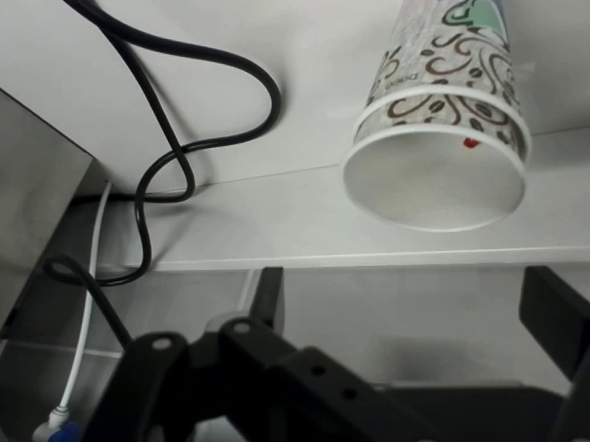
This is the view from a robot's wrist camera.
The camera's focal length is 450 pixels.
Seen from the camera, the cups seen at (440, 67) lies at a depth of 20.1 cm.
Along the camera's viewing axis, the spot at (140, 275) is 51.3 cm out.
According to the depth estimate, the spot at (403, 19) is 24.9 cm from the camera.
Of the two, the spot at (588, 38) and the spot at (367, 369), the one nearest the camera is the spot at (588, 38).
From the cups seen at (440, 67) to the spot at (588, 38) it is 14.0 cm.
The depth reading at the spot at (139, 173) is 55.5 cm.
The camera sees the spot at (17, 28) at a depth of 38.7 cm.
